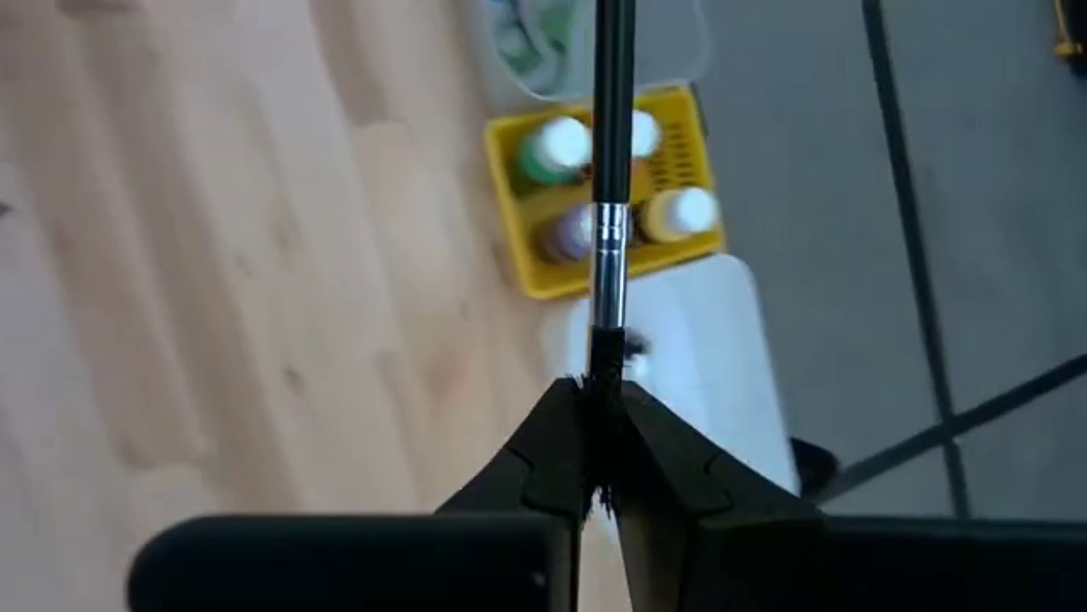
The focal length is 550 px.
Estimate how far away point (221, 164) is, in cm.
33.8
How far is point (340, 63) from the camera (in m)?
0.361
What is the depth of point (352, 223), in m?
0.366
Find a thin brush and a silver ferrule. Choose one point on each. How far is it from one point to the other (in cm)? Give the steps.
Thin brush: pixel (613, 94), depth ≈ 9.1 cm
Silver ferrule: pixel (613, 213), depth ≈ 9.3 cm
Difference in the image plane ≈ 1.9 cm
Depth difference = 9.3 - 9.1 = 0.2 cm
Straight-line distance = √(difference in the image plane² + depth difference²) = √(1.9² + 0.2²) = 1.9 cm
